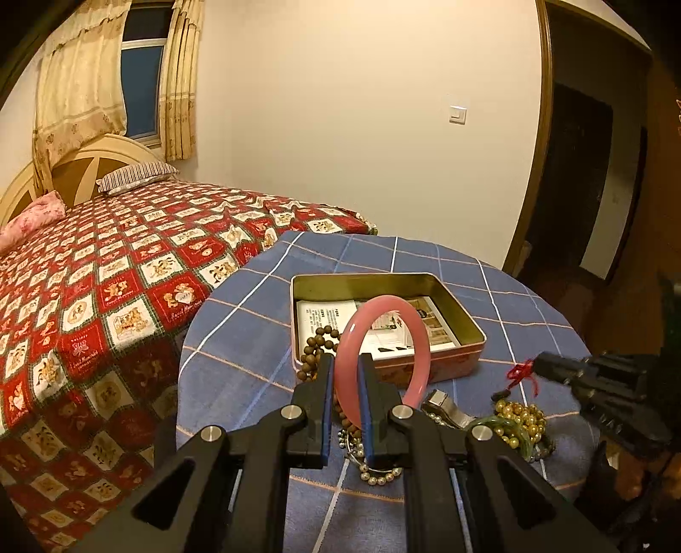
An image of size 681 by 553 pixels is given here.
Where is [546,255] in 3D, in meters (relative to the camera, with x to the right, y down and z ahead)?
(1.659, -0.311, 1.649)

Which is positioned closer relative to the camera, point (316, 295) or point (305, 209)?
point (316, 295)

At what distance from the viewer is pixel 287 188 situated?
6.437 feet

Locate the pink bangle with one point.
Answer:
(383, 340)

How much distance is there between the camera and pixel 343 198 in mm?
1728

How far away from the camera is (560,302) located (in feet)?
5.49

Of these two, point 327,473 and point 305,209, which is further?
point 305,209

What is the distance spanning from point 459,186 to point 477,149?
24.9 cm

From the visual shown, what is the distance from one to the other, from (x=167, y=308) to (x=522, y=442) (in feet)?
1.53

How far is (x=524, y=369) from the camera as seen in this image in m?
0.18

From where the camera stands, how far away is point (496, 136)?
1008 mm

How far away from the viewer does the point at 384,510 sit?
0.450ft

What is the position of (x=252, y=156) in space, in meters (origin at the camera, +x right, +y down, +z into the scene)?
(-0.813, -1.229, 2.021)

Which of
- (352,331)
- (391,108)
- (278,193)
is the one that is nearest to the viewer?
(352,331)

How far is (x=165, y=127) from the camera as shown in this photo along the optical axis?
144.2 cm

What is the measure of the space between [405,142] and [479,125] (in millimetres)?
448

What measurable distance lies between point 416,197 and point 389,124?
1.583 feet

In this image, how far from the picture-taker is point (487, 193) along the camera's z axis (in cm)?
118.7
